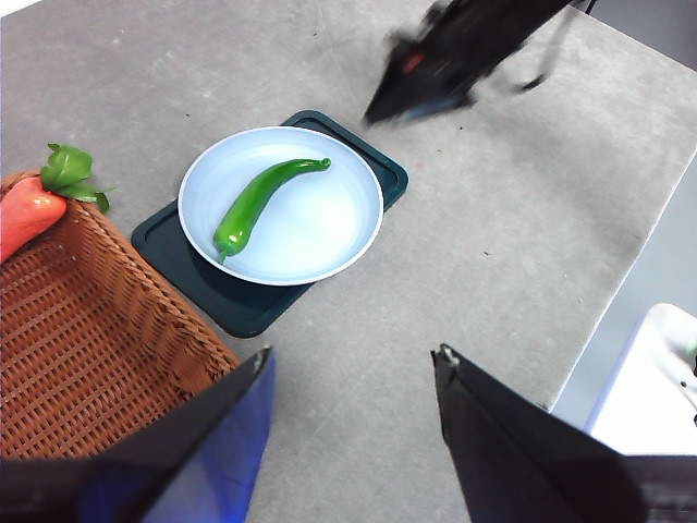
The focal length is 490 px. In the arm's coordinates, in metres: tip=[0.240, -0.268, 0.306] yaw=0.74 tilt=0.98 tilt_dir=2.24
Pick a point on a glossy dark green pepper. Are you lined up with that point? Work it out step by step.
Glossy dark green pepper: pixel (233, 233)
Going straight down, the gripper lands: below the picture
Error right in the picture ≈ -0.091 m
Error up in the picture ≈ 0.237 m
Picture right, in the arm's axes = (cos(yaw), sin(yaw)) = (cos(0.74), sin(0.74)) = (0.738, 0.674)
Picture up, in the arm's axes = (-sin(yaw), cos(yaw)) = (-0.674, 0.738)
Move = error right × picture right + error up × picture up = -0.091 × (0.738, 0.674) + 0.237 × (-0.674, 0.738) = (-0.227, 0.114) m
Goal = tip + move = (0.240, -0.268) + (-0.227, 0.114) = (0.013, -0.154) m
Length of the move = √((-0.227)² + 0.114²) = 0.254 m
Lined up (within 0.02 m)? 0.254 ≥ 0.02, so no
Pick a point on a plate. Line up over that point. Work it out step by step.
Plate: pixel (320, 220)
Going straight down, the gripper lands: below the picture
Error right in the picture ≈ -0.010 m
Error up in the picture ≈ 0.278 m
Picture right, in the arm's axes = (cos(yaw), sin(yaw)) = (cos(0.74), sin(0.74)) = (0.738, 0.674)
Picture up, in the arm's axes = (-sin(yaw), cos(yaw)) = (-0.674, 0.738)
Move = error right × picture right + error up × picture up = -0.010 × (0.738, 0.674) + 0.278 × (-0.674, 0.738) = (-0.195, 0.198) m
Goal = tip + move = (0.240, -0.268) + (-0.195, 0.198) = (0.045, -0.070) m
Length of the move = √((-0.195)² + 0.198²) = 0.278 m
Lined up to begin with (within 0.02 m)? 0.278 ≥ 0.02, so no
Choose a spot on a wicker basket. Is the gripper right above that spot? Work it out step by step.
Wicker basket: pixel (105, 349)
Going straight down, the gripper lands: below the picture
Error right in the picture ≈ -0.183 m
Error up in the picture ≈ 0.125 m
Picture right, in the arm's axes = (cos(yaw), sin(yaw)) = (cos(0.74), sin(0.74)) = (0.738, 0.674)
Picture up, in the arm's axes = (-sin(yaw), cos(yaw)) = (-0.674, 0.738)
Move = error right × picture right + error up × picture up = -0.183 × (0.738, 0.674) + 0.125 × (-0.674, 0.738) = (-0.219, -0.031) m
Goal = tip + move = (0.240, -0.268) + (-0.219, -0.031) = (0.021, -0.299) m
Length of the move = √((-0.219)² + (-0.031)²) = 0.221 m
Lined up (within 0.02 m)? 0.221 ≥ 0.02, so no
